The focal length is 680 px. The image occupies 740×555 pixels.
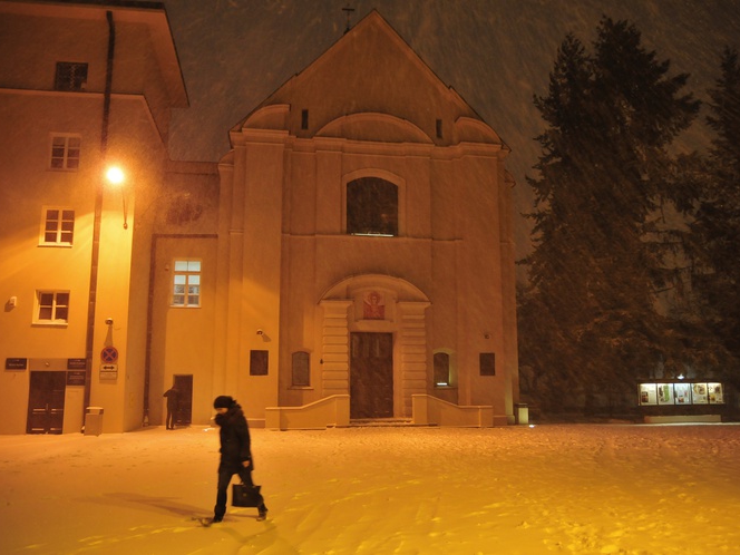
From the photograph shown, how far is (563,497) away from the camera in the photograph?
1008 centimetres

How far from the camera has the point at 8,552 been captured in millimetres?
7232

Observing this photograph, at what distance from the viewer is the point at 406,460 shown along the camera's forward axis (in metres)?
14.6

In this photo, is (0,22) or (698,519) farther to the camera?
(0,22)

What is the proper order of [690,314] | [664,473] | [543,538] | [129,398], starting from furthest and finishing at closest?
1. [690,314]
2. [129,398]
3. [664,473]
4. [543,538]

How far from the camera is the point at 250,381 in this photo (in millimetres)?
24859

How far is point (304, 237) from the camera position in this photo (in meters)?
26.5

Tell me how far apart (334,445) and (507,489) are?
8.19 m

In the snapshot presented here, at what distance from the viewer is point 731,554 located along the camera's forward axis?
6.98 meters

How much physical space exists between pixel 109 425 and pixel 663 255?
26.2 metres

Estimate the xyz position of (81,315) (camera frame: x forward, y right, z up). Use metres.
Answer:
(22.67, -9.53, -1.27)

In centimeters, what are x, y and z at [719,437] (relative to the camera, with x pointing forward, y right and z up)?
(1967, 1029, -471)

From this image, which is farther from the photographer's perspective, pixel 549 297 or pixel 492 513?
pixel 549 297

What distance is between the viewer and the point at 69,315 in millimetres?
22598

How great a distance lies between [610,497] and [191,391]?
62.8 ft

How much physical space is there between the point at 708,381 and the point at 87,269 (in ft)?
82.1

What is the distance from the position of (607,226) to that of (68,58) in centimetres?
2496

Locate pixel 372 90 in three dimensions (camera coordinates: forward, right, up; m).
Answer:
(28.13, 0.12, 7.75)

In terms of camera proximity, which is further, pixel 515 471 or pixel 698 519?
pixel 515 471

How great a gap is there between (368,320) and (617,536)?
738 inches

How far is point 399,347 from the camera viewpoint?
85.5ft

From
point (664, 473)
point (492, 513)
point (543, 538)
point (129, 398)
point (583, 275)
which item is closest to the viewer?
point (543, 538)

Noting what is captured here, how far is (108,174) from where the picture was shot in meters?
21.4
